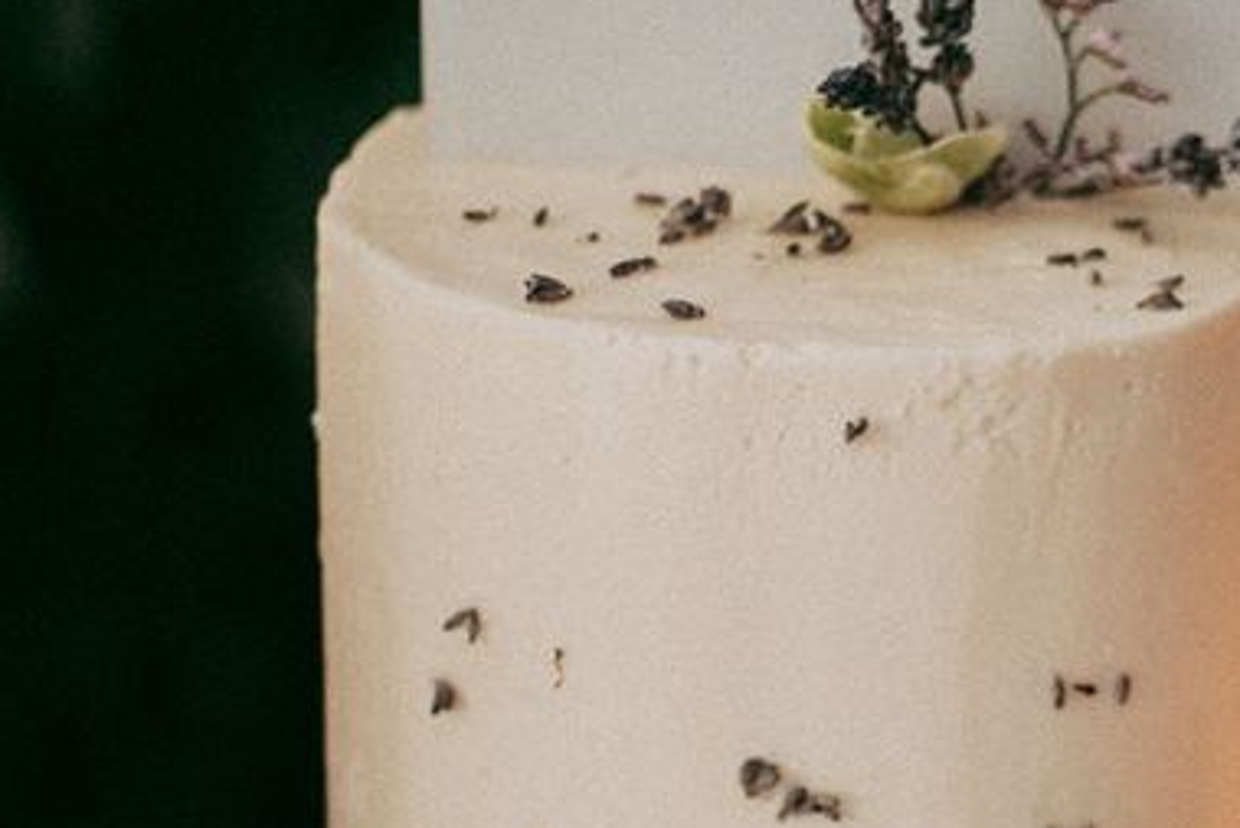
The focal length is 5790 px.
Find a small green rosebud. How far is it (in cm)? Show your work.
Pixel: (898, 158)
Edge pixels: (809, 142), (986, 175)
Size in pixels = √((986 - 809)² + (175 - 142)²) = 180 px
Physical size ≈ 2.7 cm
Depth = focal length · physical size / size in pixels = 5790 · 2.7 / 180 = 86.9 cm
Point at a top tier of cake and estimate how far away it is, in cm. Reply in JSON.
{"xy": [793, 679], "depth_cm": 84.6}
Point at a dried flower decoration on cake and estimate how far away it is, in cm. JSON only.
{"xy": [1035, 155], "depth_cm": 90.1}
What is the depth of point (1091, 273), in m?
0.87
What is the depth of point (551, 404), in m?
0.84
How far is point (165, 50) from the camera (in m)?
1.32
